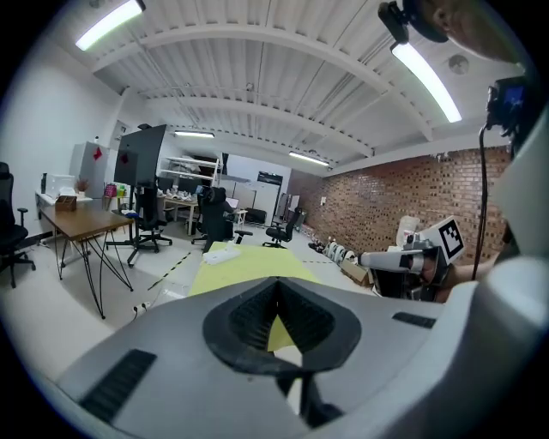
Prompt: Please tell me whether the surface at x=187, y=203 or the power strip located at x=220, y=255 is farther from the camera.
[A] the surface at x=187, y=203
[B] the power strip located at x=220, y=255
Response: A

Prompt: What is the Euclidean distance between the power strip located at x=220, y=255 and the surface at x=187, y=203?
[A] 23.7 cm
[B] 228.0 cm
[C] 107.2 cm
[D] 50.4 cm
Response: B

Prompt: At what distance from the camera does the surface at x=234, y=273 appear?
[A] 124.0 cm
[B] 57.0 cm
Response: B

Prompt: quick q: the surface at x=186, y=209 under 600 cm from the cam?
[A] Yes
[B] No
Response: A

